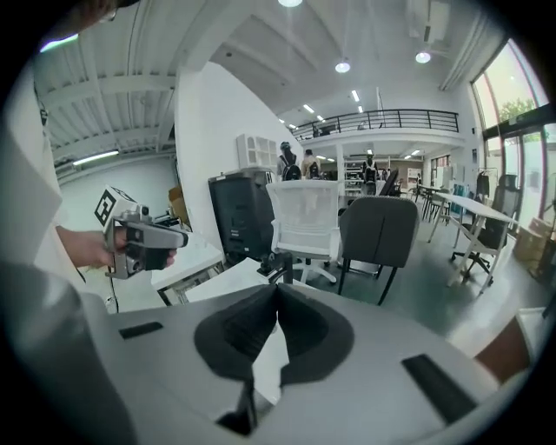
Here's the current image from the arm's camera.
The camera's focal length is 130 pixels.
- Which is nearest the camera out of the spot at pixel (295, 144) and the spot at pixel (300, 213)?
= spot at pixel (300, 213)
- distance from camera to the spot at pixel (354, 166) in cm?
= 443
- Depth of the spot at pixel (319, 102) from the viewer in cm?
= 406
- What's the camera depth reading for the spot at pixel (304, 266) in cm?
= 115
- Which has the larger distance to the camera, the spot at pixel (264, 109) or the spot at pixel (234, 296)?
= spot at pixel (264, 109)
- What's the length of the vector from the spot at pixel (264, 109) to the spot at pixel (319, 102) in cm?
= 324
